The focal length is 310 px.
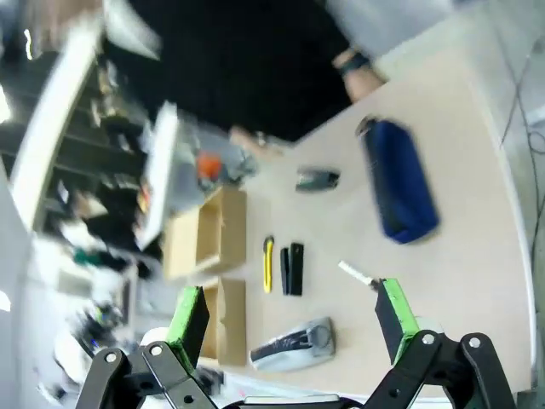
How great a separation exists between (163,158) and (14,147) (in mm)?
4405

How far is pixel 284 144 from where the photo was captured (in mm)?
900

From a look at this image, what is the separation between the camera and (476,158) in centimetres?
40.7

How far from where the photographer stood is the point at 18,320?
3.91 metres

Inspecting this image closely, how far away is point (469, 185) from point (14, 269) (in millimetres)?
5596

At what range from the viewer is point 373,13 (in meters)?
1.83

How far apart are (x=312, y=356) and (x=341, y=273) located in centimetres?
17.2

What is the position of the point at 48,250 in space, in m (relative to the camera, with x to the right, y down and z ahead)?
(-4.354, 0.774, 4.881)

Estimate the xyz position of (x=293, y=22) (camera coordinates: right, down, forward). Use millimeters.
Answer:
(47, -422, 607)

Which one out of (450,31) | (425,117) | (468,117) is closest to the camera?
(468,117)

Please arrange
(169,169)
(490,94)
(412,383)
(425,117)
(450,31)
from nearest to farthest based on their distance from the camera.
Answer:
(412,383) → (425,117) → (490,94) → (450,31) → (169,169)

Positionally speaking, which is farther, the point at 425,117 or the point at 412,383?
the point at 425,117

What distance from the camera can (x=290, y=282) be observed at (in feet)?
2.19

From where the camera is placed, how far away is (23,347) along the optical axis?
149.92 inches

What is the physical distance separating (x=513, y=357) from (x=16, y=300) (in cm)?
604.9

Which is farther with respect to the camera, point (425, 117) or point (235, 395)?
point (235, 395)

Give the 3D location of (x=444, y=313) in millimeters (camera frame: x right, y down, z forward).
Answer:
(255, 152, 396)

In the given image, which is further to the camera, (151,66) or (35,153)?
(35,153)

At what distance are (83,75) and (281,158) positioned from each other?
6229 millimetres

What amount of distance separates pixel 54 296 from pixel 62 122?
3299mm

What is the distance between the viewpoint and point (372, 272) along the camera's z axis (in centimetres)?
53.0

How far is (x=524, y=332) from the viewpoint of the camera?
283 mm

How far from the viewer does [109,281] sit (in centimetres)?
538.9
